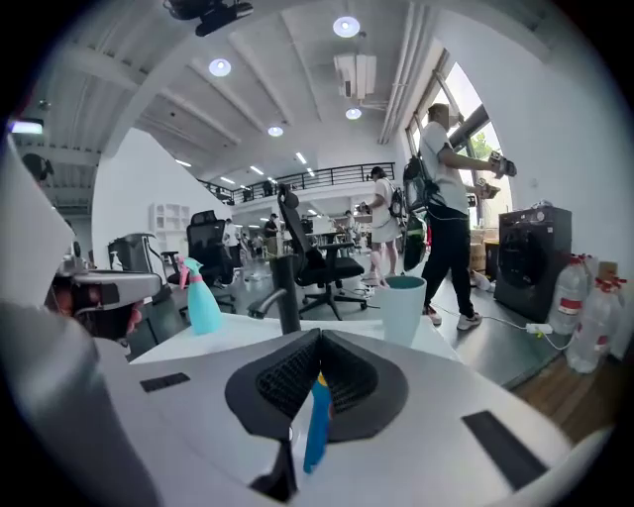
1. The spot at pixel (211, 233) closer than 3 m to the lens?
Yes
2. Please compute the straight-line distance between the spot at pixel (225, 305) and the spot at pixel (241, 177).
7.10 m
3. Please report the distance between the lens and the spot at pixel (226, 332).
0.32 m
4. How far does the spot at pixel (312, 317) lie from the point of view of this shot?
1.29 m
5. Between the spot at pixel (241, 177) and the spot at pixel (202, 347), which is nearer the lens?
The spot at pixel (202, 347)
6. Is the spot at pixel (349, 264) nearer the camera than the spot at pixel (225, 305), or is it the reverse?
The spot at pixel (349, 264)
